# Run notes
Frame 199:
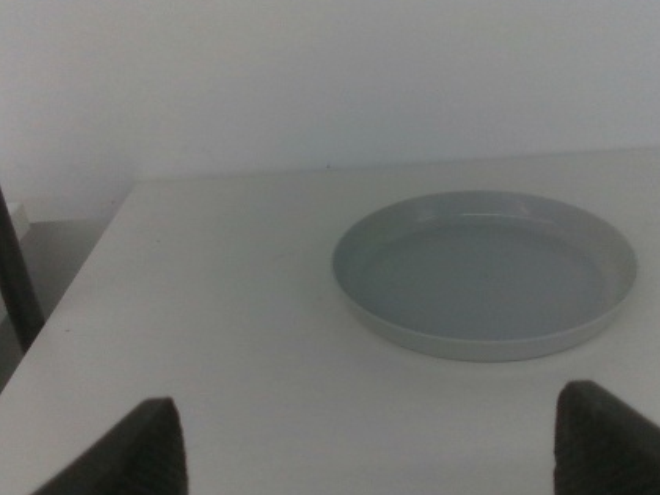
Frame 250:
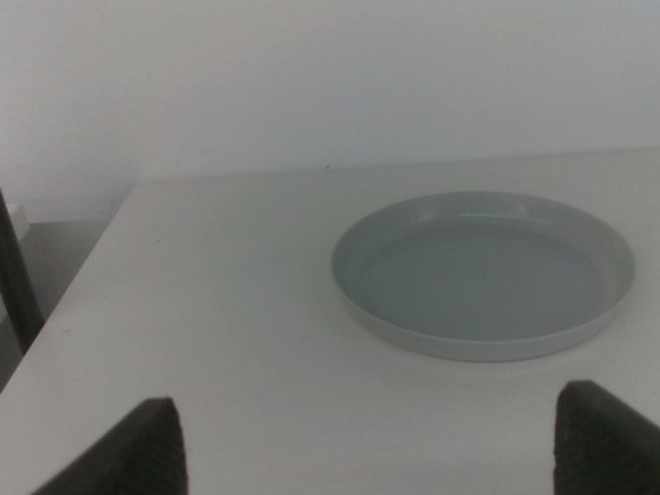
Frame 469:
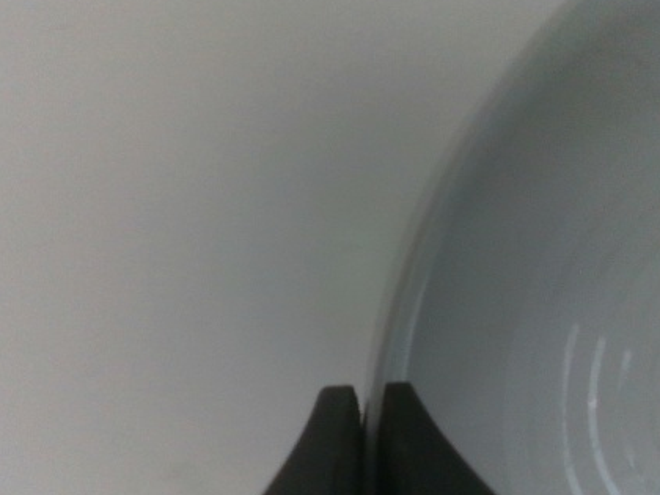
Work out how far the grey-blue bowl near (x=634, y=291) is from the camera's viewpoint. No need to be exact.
Around 6 inches.
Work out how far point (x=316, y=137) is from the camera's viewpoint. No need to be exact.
Around 11 inches.
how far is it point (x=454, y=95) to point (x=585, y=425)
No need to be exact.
Around 7 inches.
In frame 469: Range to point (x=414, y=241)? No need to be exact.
Around 11 inches.
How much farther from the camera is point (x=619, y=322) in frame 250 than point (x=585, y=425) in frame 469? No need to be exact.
10 inches.
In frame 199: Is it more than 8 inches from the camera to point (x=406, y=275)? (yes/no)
Yes.
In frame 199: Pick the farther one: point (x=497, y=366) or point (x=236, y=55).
Point (x=236, y=55).
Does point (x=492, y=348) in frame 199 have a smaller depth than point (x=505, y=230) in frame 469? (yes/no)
No.
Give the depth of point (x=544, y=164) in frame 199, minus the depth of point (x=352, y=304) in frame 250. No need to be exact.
8 inches.
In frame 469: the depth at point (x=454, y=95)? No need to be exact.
Around 11 inches.
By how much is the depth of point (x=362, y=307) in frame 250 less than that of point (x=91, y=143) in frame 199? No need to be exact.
8 inches.
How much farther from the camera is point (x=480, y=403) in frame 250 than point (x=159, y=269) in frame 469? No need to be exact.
4 inches.
